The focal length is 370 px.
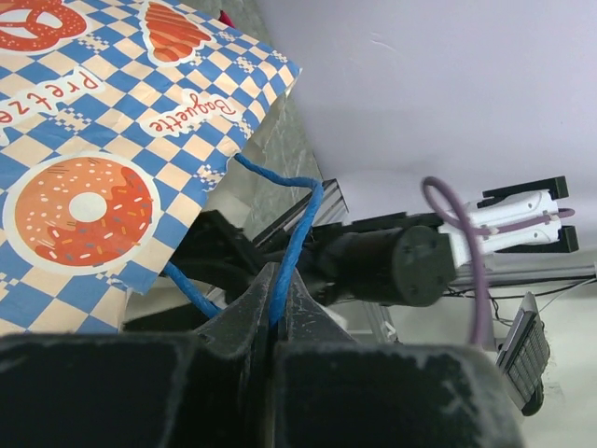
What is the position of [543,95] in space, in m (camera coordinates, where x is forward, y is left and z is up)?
(0.652, -0.445, 0.237)

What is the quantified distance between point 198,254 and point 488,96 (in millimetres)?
665

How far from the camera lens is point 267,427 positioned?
0.263 feet

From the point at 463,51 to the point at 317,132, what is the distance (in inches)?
13.39

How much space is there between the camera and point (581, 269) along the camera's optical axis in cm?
71.3

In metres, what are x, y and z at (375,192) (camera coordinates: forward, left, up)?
(0.875, -0.187, 0.081)

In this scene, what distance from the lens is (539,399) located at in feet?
2.85

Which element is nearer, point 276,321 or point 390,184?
point 276,321

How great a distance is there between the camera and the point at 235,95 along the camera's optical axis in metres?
0.21

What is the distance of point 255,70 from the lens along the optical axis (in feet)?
0.74

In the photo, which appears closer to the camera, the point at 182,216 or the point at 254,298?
the point at 254,298

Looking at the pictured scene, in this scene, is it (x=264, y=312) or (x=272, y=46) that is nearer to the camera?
(x=264, y=312)

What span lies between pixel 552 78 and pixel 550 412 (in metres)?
0.87

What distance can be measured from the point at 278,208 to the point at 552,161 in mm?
535

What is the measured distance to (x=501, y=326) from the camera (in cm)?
83.8

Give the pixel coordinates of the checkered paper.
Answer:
(112, 140)

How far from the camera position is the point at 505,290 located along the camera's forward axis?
2.633 feet

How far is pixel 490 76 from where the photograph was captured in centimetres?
67.2
